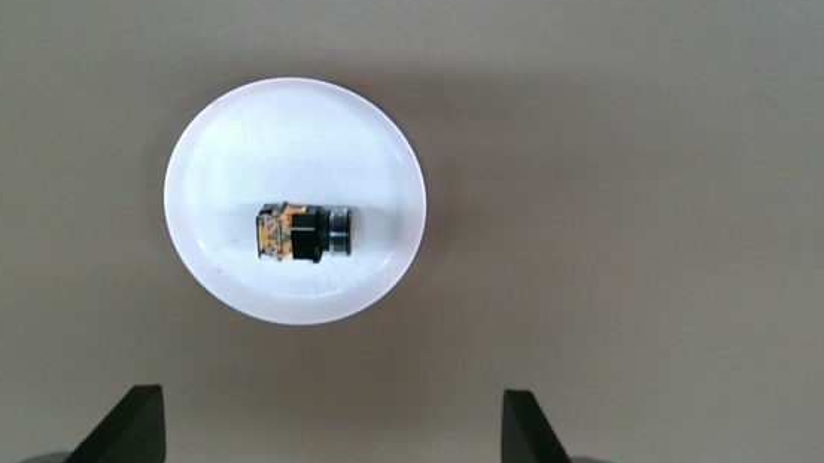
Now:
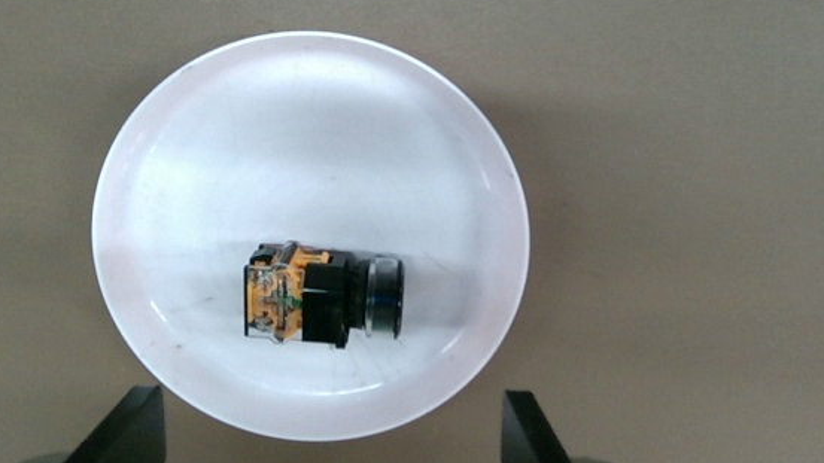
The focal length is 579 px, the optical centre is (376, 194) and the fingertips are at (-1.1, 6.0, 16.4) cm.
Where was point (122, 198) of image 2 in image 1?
[180, 180]
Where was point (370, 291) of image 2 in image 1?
[331, 228]
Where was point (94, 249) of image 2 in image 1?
[165, 212]
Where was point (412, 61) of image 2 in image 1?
[348, 93]
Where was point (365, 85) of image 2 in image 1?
[323, 106]
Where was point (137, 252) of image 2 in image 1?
[190, 213]
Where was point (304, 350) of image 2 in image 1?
[295, 267]
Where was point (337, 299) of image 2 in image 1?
[312, 233]
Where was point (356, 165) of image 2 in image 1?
[321, 153]
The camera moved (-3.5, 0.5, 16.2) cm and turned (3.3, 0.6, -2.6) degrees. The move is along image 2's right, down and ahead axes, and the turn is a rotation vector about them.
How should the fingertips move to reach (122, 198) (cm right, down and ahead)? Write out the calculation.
In image 1: (180, 180)
Lens distortion: small
Corrected for the turn = (180, 180) rotated by (-3.3, -0.6, 2.6) degrees = (173, 204)
Parallax in x = 173 - 122 = 51 px
Pixels from centre = 173 - 376 = -203 px
Depth = (focal length · move right - pixels from centre · move ahead) / parallax = (579 · (-3.5) - (-203) · 16.2) / 51 = (-2026.5 - (-3288.6)) / 51 = 1262.1 / 51 = 24.7 cm
Right of the camera = (x - centre x) · depth / focal length = (122 - 376) · 24.7 / 579 = -10.8 cm
Down from the camera = (y - centre y) · depth / focal length = (198 - 194) · 24.7 / 579 = 0.2 cm
Offset = (right, down, depth) - fingertips = (-10.8, 0.2, 24.7) - (-1.1, 6.0, 16.4) = (-9.7, -5.8, 8.3) cm
If I closed now, would that point be between the fingertips? no
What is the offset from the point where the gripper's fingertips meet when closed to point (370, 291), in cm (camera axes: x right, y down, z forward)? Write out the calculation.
In image 1: (331, 228)
Lens distortion: small
Corrected for the turn = (331, 228) rotated by (-3.3, -0.6, 2.6) degrees = (322, 259)
Parallax in x = 322 - 370 = -48 px
Pixels from centre = 322 - 376 = -54 px
Depth = (focal length · move right - pixels from centre · move ahead) / parallax = (579 · (-3.5) - (-54) · 16.2) / (-48) = (-2026.5 - (-874.8)) / (-48) = -1151.7 / (-48) = 24.0 cm
Right of the camera = (x - centre x) · depth / focal length = (370 - 376) · 24.0 / 579 = -0.2 cm
Down from the camera = (y - centre y) · depth / focal length = (291 - 194) · 24.0 / 579 = 4.0 cm
Offset = (right, down, depth) - fingertips = (-0.2, 4.0, 24.0) - (-1.1, 6.0, 16.4) = (0.9, -2.0, 7.6) cm
If I closed now, would that point be between the fingertips? no
